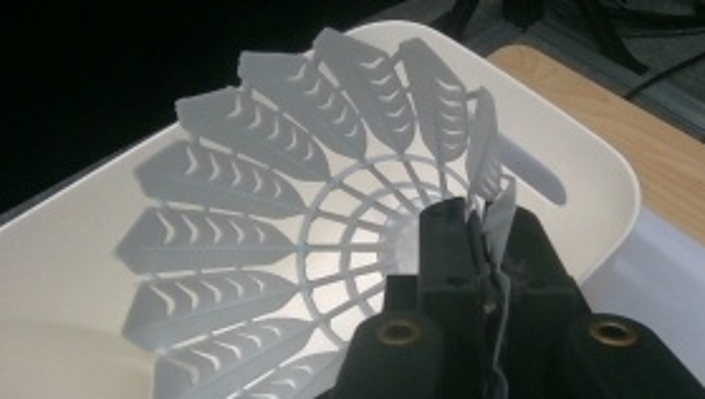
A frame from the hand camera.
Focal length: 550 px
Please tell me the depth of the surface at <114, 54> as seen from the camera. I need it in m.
approximately 1.16 m
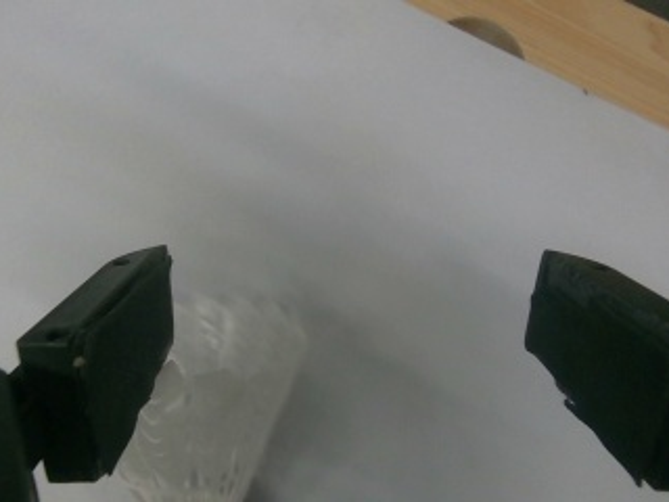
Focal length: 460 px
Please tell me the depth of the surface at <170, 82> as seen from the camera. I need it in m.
approximately 0.18 m
